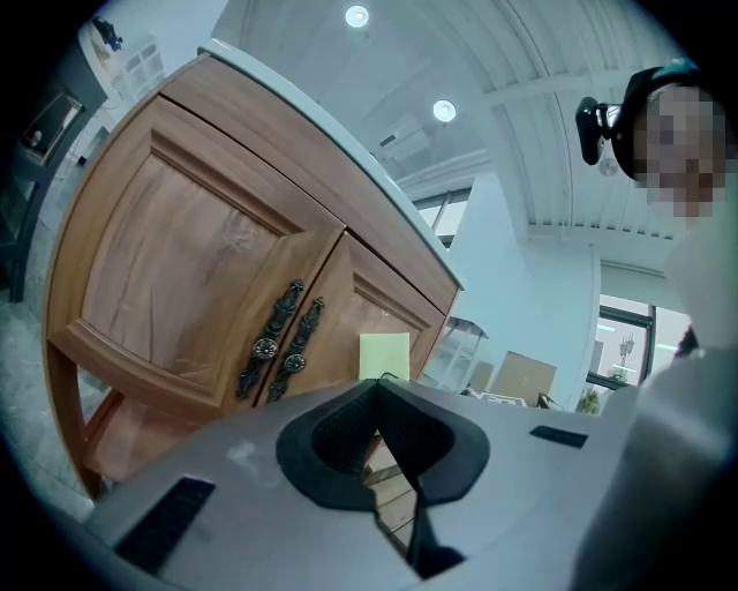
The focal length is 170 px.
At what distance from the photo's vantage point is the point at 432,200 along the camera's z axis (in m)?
4.568

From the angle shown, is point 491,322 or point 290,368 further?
point 491,322

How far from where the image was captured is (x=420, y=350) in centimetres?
32.5

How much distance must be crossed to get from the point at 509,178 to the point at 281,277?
7.917 feet

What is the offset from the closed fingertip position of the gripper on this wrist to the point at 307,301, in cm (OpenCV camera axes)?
(-7.8, -4.6, 7.0)

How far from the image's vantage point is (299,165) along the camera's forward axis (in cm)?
14.8

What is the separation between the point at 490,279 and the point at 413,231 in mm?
2603

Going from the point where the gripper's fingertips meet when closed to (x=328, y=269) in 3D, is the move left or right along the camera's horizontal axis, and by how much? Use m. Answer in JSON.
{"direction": "left", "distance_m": 0.057}

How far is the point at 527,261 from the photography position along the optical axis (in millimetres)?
1944

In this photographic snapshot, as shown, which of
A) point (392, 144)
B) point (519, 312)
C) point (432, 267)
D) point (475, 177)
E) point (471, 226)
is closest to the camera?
point (432, 267)

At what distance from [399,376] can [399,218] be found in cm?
22.8

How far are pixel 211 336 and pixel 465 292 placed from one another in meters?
2.813

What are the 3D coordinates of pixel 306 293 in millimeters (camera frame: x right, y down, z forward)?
(-70, -1, 178)

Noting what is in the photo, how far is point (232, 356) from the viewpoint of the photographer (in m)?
0.143

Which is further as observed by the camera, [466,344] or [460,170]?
[460,170]

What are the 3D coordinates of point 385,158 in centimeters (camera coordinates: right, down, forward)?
(40.4, -413.3, 449.4)

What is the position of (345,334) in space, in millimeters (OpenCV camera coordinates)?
(-35, 51, 223)

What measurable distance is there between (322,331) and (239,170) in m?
0.190

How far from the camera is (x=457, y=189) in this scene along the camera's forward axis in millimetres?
4022

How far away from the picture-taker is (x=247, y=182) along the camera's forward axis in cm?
12.6

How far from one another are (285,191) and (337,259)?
90 millimetres

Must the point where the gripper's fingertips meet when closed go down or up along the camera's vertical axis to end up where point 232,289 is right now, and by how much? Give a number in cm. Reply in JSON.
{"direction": "up", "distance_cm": 5.9}

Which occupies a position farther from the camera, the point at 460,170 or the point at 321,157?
the point at 460,170

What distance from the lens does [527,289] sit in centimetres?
183.0

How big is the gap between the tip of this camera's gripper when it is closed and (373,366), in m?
0.139

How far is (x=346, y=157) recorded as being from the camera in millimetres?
173

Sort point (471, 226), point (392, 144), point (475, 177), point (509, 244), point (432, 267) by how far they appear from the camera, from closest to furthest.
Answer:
point (432, 267)
point (509, 244)
point (471, 226)
point (475, 177)
point (392, 144)
